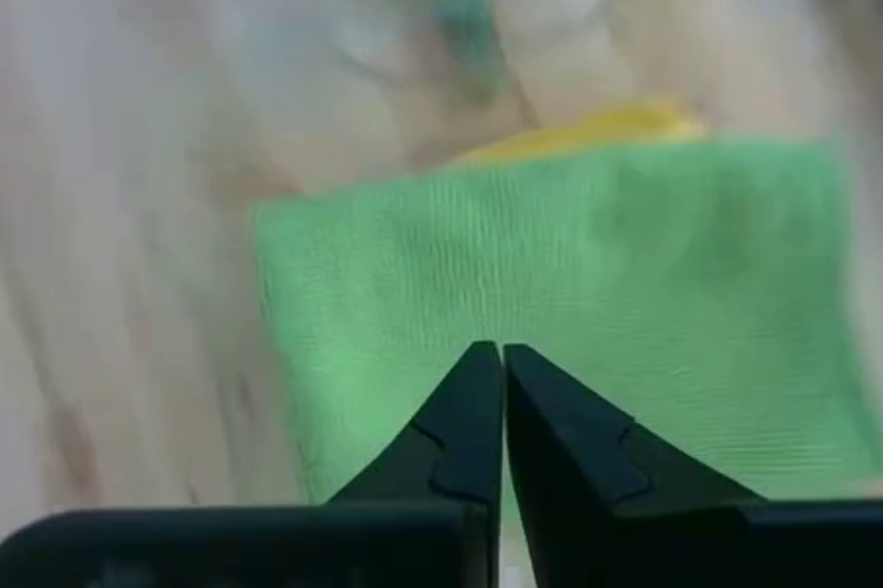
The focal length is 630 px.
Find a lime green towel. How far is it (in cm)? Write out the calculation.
Position in the image: (645, 261)
Endpoints: (279, 352), (845, 312)
Size in pixels = √((845 - 279)² + (352 - 312)²) = 567 px
True size ≈ 14.5 cm
Distance = focal length · true size / size in pixels = 630 · 14.5 / 567 = 16.1 cm
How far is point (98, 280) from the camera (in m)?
0.251
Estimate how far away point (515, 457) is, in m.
0.094
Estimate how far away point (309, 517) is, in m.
0.035
